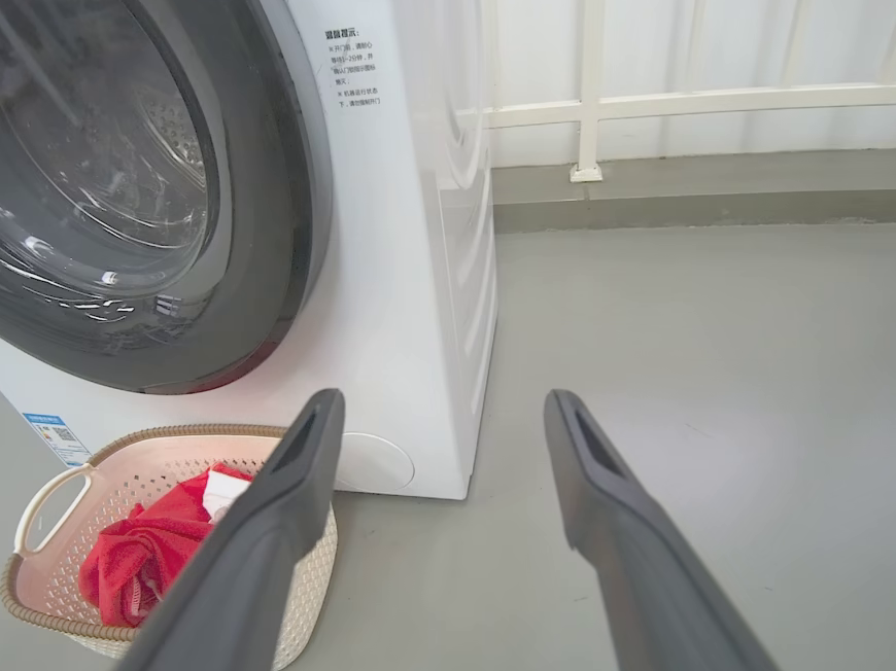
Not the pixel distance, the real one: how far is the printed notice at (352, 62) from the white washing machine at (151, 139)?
Approx. 20.8 centimetres.

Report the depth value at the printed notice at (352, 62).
Approx. 33.3 centimetres.

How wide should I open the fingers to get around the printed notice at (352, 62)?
Approx. 3.5 centimetres.

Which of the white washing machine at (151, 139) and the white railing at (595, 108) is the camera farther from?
The white railing.

